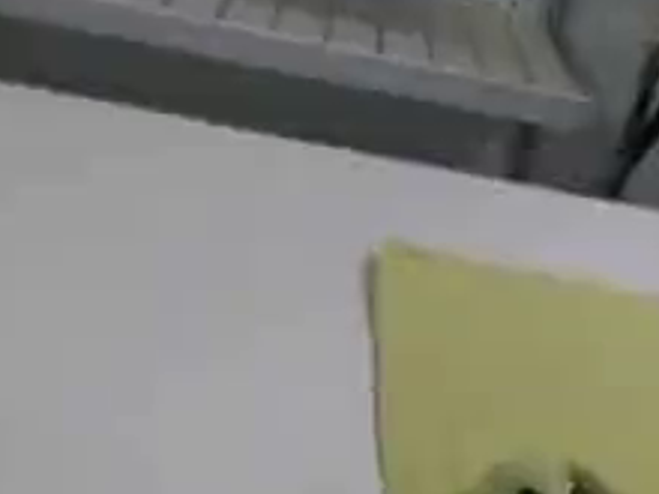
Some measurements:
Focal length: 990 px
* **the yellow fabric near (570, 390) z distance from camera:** 42.8 centimetres
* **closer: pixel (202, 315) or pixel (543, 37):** Pixel (202, 315)
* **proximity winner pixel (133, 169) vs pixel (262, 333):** Pixel (262, 333)
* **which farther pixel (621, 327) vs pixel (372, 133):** Pixel (372, 133)
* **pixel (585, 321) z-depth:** 49.0 centimetres
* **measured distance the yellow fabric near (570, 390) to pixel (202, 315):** 16.4 centimetres
